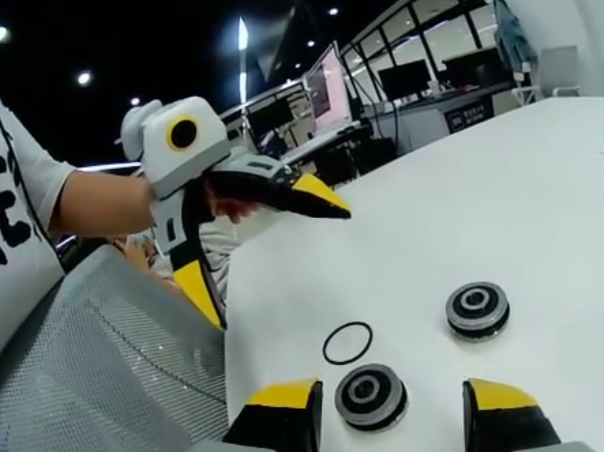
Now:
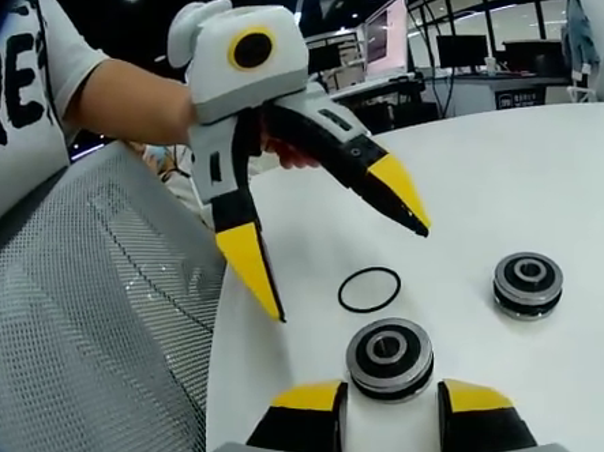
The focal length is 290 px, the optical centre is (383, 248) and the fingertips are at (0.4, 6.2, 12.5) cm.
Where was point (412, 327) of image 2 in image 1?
[383, 369]
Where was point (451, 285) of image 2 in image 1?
[414, 324]
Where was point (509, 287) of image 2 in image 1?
[459, 319]
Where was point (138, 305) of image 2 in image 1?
[150, 389]
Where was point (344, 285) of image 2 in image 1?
[326, 342]
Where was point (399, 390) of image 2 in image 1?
[379, 421]
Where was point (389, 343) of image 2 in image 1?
[366, 386]
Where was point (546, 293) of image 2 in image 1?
[493, 315]
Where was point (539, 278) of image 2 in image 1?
[483, 304]
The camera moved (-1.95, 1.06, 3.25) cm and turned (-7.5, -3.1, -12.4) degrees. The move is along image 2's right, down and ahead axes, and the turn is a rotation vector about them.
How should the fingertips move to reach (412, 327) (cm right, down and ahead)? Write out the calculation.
Match in image 1: (383, 369)
Lens distortion: too large to triangulate
Depth by eye: about 13.8 cm
Right of the camera = (x - centre x) * depth / focal length = (412 - 383) * 13.8 / 290 = 1.4 cm
Down from the camera = (y - centre y) * depth / focal length = (327 - 248) * 13.8 / 290 = 3.8 cm
From the fingertips = (right, down, depth) - fingertips = (1.4, 3.8, 13.8) - (0.4, 6.2, 12.5) = (1.0, -2.4, 1.3) cm
Would closing now pinch that exact spot? no
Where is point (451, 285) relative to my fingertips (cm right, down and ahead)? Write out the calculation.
Match in image 1: (414, 324)
Lens distortion: small
Without the rotation = (414, 324) rotated by (7.5, 3.1, 12.4) degrees = (416, 292)
Shift in x = 416 - 451 = -35 px
Pixels from centre = 416 - 383 = 33 px
Depth = (focal length * move right - pixels from centre * move ahead) / shift = (290 * (-1.95) - 33 * 3.25) / (-35) = (-565.5 - 107.25) / (-35) = -672.75 / (-35) = 19.2 cm
Right of the camera = (x - centre x) * depth / focal length = (451 - 383) * 19.2 / 290 = 4.5 cm
Down from the camera = (y - centre y) * depth / focal length = (285 - 248) * 19.2 / 290 = 2.4 cm
From the fingertips = (right, down, depth) - fingertips = (4.5, 2.4, 19.2) - (0.4, 6.2, 12.5) = (4.1, -3.8, 6.7) cm
Would closing now pinch that exact spot? no
